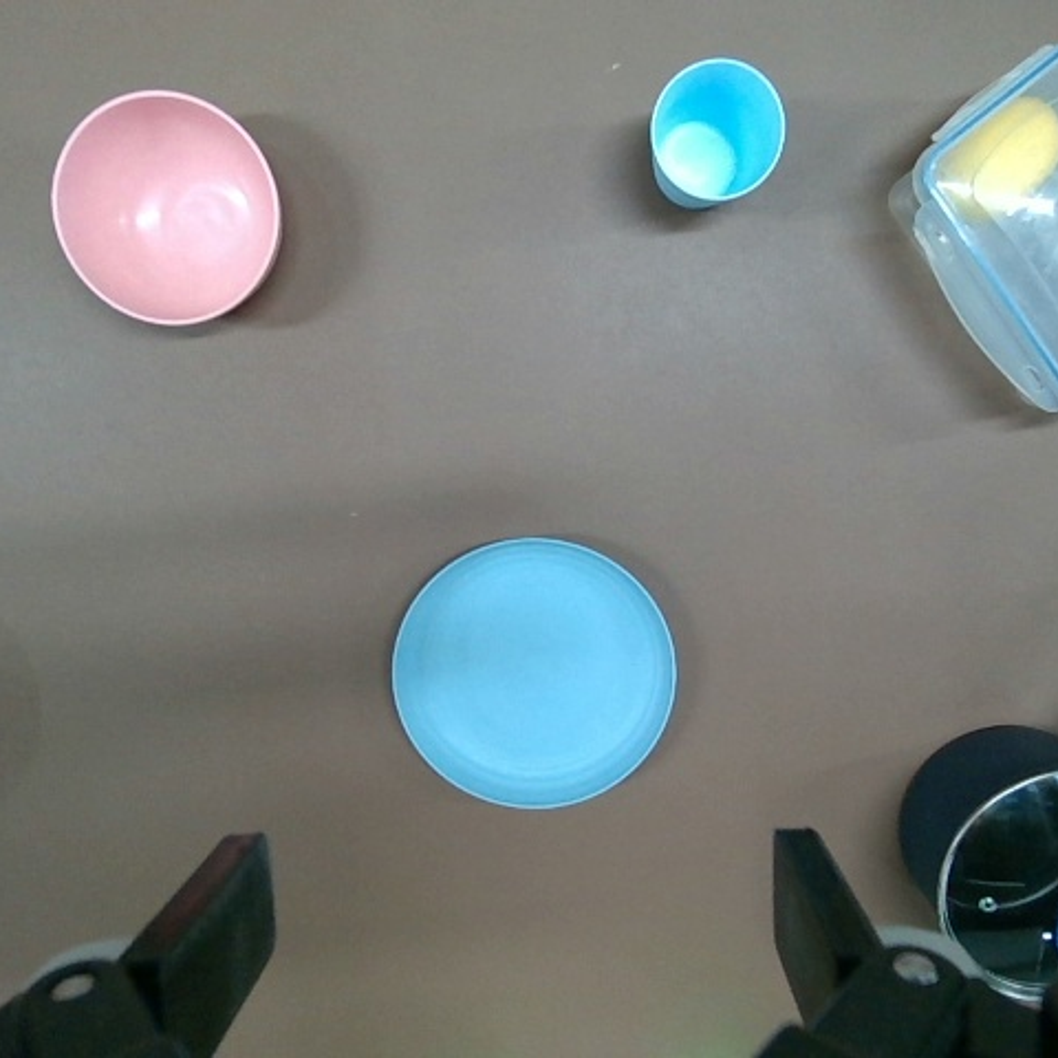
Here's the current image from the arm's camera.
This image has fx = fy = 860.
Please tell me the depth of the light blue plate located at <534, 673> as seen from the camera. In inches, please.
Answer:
24.5 inches
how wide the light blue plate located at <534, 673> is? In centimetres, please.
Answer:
20.6 centimetres
